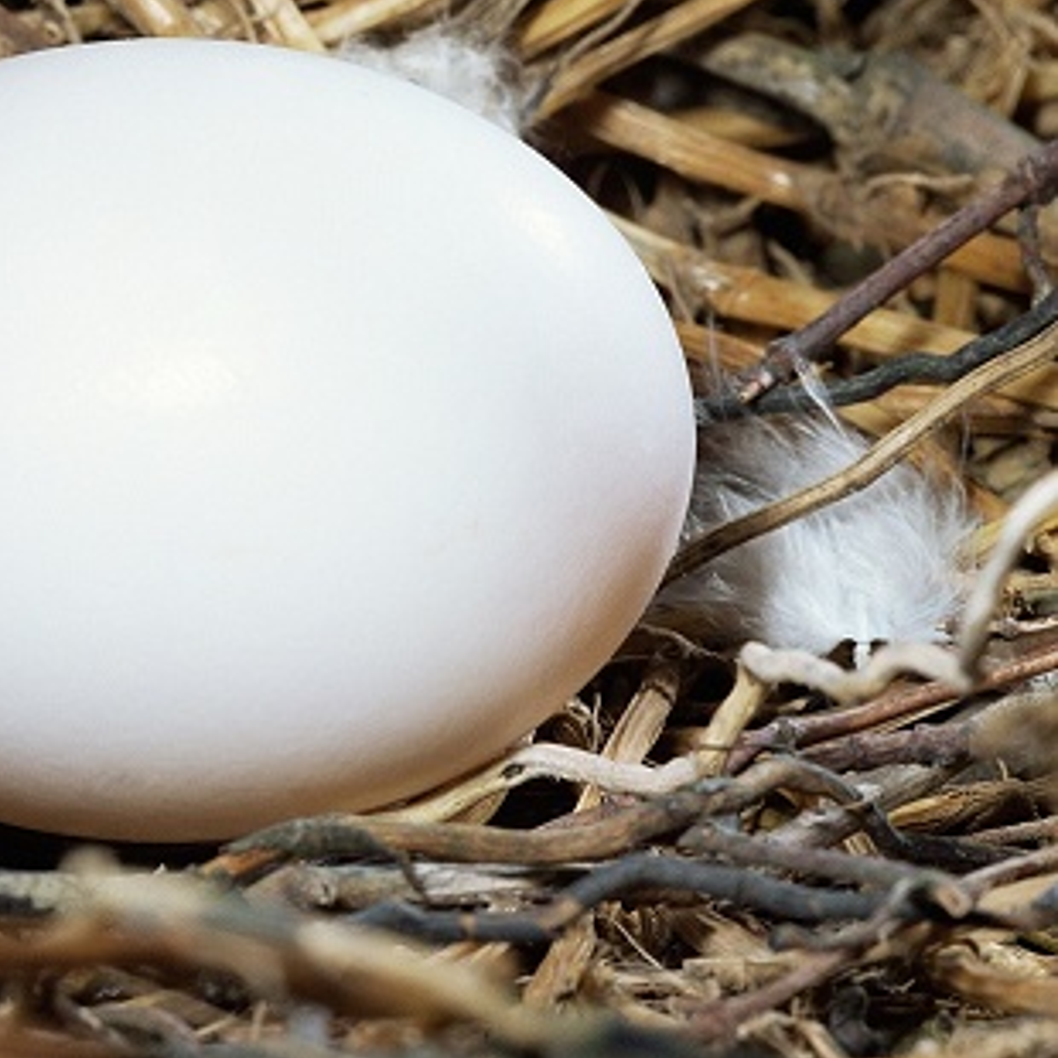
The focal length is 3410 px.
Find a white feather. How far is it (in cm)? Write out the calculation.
Position in the image: (820, 551)
Edge pixels: (687, 527), (964, 564)
Size in pixels = √((964 - 687)² + (564 - 527)²) = 279 px
Physical size ≈ 1.1 cm
Depth = focal length · physical size / size in pixels = 3410 · 1.1 / 279 = 13.4 cm
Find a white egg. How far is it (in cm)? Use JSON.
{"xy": [162, 441], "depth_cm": 11.8}
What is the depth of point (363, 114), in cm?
12.7
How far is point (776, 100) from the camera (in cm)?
16.0
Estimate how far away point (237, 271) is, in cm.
12.0
